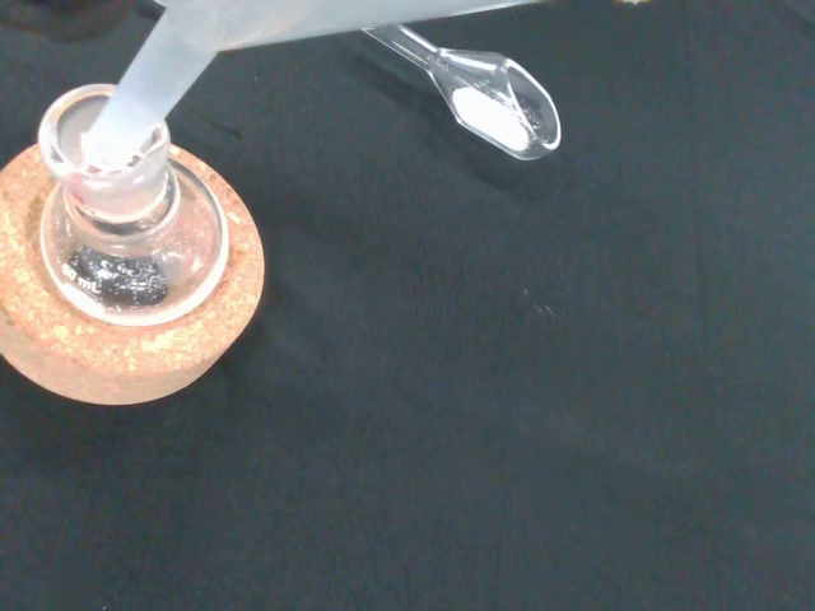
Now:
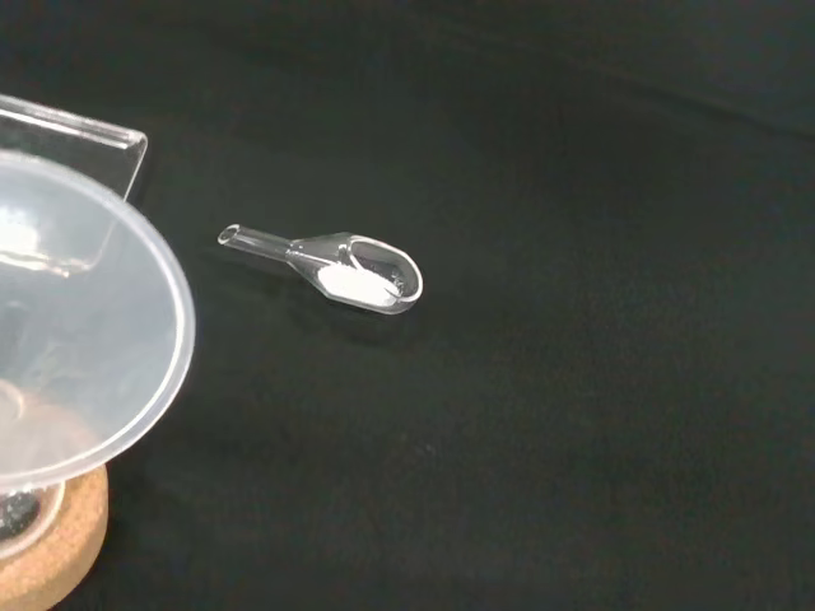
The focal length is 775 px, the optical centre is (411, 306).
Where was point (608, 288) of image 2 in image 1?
[715, 187]
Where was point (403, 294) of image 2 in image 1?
[538, 139]
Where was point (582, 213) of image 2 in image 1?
[697, 102]
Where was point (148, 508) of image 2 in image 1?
[273, 306]
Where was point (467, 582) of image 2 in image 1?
[575, 451]
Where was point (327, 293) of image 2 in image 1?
[460, 119]
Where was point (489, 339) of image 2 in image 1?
[607, 210]
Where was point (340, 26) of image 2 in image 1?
out of view
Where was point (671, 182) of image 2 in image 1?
[775, 95]
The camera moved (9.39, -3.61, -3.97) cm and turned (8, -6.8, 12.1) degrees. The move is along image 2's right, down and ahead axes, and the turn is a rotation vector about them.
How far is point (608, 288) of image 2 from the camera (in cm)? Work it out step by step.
In image 1: (715, 187)
Lens distortion: small
Corrected for the turn = (715, 187) rotated by (-8, 6.8, -12.1) degrees = (798, 219)
Disparity in x = 798 - 608 = 190 px
Pixels from centre = 798 - 411 = 387 px
Depth = (focal length × move right - pixels from centre × move ahead) / disparity = (775 × 9.39 - 387 × (-3.97)) / 190 = (7277.25 - (-1536.39)) / 190 = 8813.64 / 190 = 46.4 cm
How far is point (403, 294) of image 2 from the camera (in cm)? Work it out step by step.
In image 1: (538, 139)
Lens distortion: small
Corrected for the turn = (538, 139) rotated by (-8, 6.8, -12.1) degrees = (603, 214)
Disparity in x = 603 - 403 = 200 px
Pixels from centre = 603 - 411 = 192 px
Depth = (focal length × move right - pixels from centre × move ahead) / disparity = (775 × 9.39 - 192 × (-3.97)) / 200 = (7277.25 - (-762.24)) / 200 = 8039.49 / 200 = 40.2 cm
